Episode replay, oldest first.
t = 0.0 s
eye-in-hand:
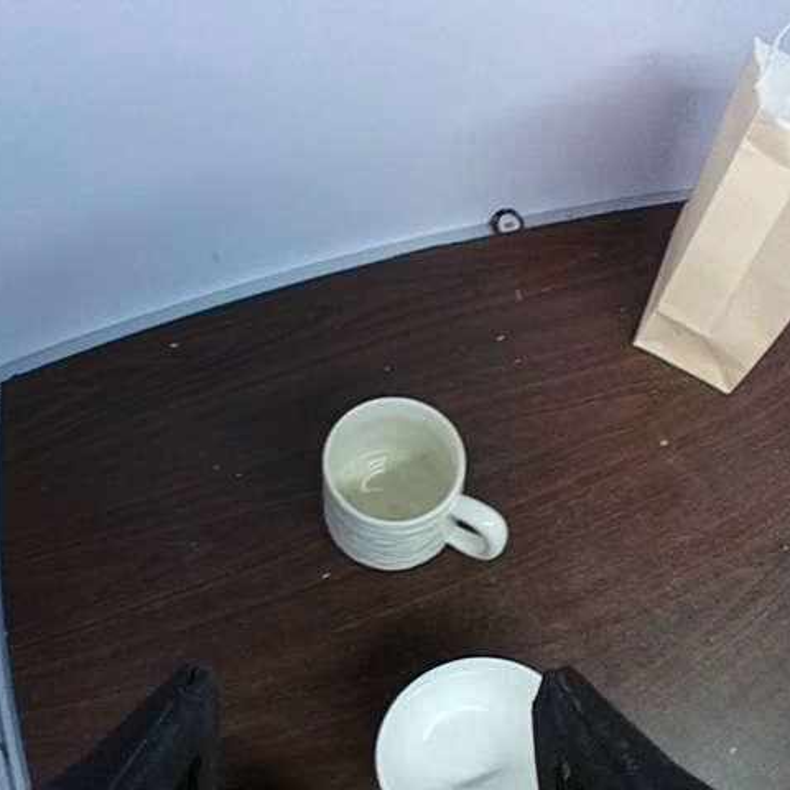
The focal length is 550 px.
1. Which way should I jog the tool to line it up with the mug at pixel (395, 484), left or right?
right
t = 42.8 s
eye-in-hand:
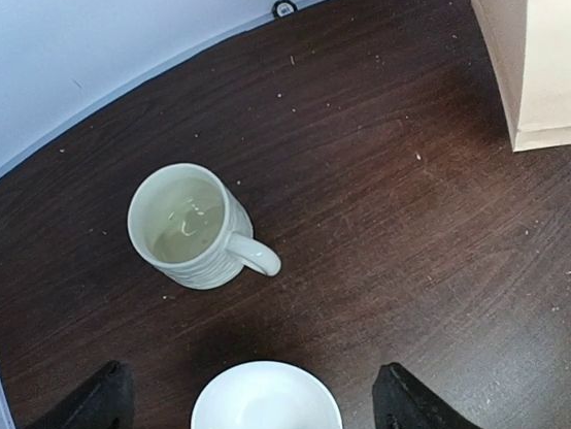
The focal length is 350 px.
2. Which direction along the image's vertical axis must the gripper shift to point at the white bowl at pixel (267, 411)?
down
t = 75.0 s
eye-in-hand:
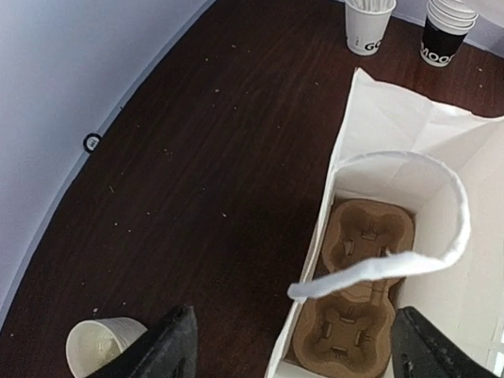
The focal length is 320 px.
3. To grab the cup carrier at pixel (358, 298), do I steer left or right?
right
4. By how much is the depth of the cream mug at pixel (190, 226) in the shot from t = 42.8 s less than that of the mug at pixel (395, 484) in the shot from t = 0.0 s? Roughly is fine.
6 cm
